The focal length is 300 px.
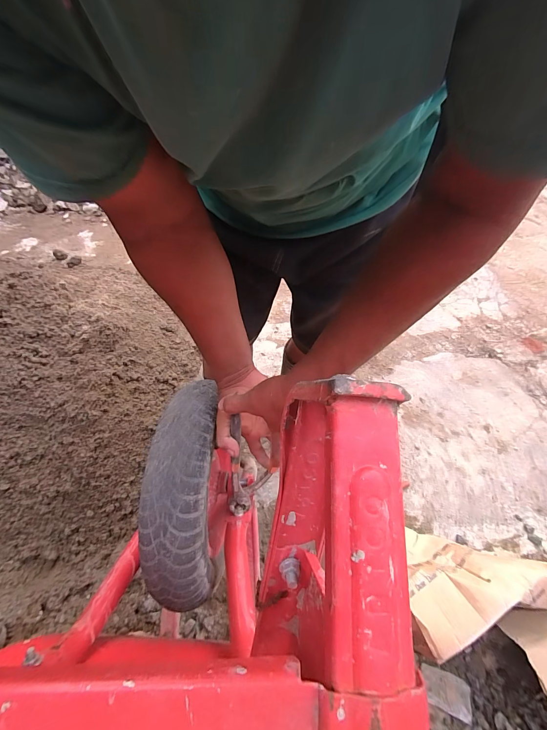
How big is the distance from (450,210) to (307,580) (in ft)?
1.012

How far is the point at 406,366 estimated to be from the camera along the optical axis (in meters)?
1.133

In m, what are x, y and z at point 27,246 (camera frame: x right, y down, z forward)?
(-1.312, -0.634, 1.623)

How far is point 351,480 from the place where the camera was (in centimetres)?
13.6

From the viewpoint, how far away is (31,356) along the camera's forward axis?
859 millimetres

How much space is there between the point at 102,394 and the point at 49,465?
0.737ft

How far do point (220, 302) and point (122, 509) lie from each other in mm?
701

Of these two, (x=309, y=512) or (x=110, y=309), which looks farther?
(x=110, y=309)

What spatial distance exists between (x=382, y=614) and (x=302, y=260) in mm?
443

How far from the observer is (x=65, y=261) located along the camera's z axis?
4.999ft

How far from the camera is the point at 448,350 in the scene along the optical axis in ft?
3.887

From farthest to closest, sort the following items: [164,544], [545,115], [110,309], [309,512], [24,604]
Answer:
[110,309] → [24,604] → [164,544] → [309,512] → [545,115]

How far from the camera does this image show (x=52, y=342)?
2.961 feet

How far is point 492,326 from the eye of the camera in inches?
48.90

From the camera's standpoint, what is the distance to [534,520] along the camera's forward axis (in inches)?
31.56

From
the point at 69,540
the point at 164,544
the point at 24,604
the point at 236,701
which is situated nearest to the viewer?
the point at 236,701

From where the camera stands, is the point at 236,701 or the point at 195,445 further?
the point at 195,445

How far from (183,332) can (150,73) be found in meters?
1.061

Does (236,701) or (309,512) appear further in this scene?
(309,512)

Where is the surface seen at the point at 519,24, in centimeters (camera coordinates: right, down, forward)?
(11.1, -15.4, 13.7)

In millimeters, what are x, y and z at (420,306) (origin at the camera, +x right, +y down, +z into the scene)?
(129, -52, 268)

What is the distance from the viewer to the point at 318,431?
0.206 m

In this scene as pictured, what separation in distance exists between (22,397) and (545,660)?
4.331ft
